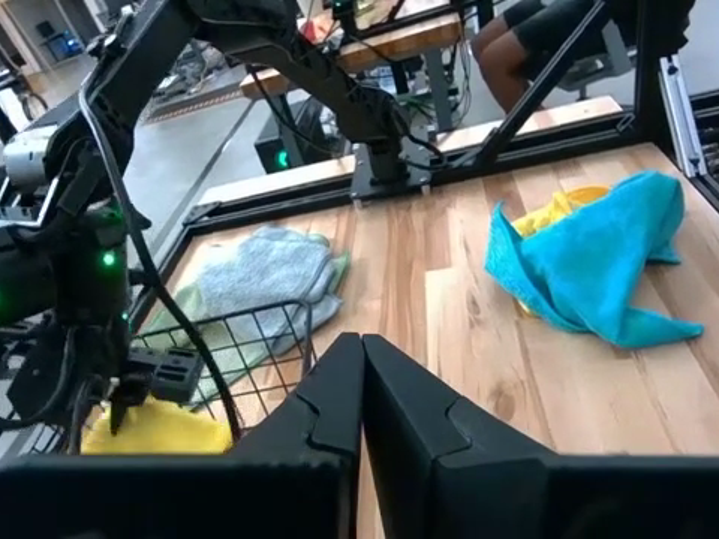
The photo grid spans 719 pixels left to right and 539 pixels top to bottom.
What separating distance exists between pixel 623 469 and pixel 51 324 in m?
0.361

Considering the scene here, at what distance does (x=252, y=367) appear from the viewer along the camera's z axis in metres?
0.551

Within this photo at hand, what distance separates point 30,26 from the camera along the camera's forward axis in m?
4.551

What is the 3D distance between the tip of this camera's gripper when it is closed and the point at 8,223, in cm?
28.5

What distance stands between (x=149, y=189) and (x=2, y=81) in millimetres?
1874

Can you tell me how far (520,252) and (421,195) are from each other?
0.274 meters

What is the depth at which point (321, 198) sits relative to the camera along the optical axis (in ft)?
2.656

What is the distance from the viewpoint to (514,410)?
16.79 inches

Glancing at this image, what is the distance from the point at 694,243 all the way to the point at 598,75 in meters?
1.846

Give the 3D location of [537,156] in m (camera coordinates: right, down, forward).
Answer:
(0.257, -0.165, 0.728)

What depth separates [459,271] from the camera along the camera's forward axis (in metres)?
0.593

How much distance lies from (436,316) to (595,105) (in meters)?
0.503

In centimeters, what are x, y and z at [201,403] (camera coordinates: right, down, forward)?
(-17.5, 14.8, 52.2)

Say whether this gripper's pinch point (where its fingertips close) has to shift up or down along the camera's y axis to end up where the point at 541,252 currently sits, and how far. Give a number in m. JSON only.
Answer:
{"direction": "up", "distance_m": 0.037}

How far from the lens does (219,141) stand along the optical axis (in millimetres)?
4194

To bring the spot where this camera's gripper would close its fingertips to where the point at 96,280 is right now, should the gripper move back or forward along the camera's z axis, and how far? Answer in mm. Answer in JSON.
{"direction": "forward", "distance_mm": 201}

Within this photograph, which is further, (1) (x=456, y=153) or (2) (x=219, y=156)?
(2) (x=219, y=156)

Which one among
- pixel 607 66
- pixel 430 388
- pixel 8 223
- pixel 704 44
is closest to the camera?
pixel 430 388

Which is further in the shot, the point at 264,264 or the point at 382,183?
the point at 382,183

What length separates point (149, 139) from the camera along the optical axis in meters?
4.965

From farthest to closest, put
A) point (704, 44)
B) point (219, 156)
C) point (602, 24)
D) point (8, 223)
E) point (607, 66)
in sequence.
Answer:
point (219, 156) → point (704, 44) → point (607, 66) → point (602, 24) → point (8, 223)

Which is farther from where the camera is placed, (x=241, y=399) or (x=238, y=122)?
(x=238, y=122)

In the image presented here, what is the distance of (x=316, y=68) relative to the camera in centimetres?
58.0

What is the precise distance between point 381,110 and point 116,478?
2.320ft

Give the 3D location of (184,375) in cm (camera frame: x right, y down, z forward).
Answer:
(-13.4, 8.1, 36.1)

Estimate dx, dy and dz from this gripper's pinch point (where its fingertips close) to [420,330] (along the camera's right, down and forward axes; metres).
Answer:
(0.063, 0.046, 0.422)

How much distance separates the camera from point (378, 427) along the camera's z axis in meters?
0.085
